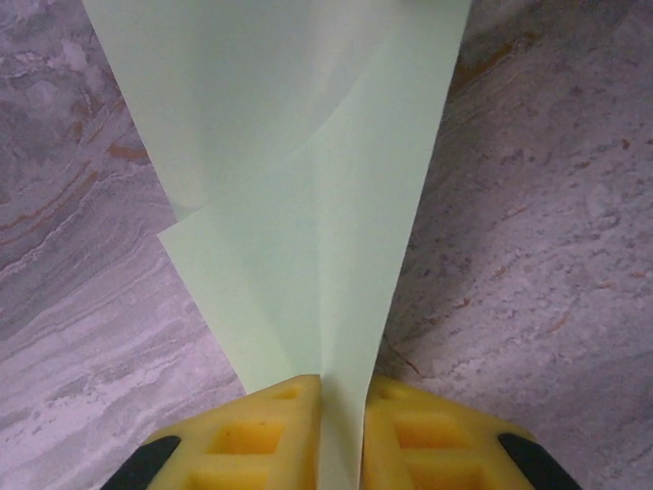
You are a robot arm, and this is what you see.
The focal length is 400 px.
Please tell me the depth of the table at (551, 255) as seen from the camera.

88 mm

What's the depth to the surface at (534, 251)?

88 mm

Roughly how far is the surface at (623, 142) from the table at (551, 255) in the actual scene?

29 mm

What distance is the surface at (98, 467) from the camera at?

106 mm

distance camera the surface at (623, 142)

85 mm

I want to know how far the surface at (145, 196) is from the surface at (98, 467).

73 mm

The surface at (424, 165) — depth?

92 mm

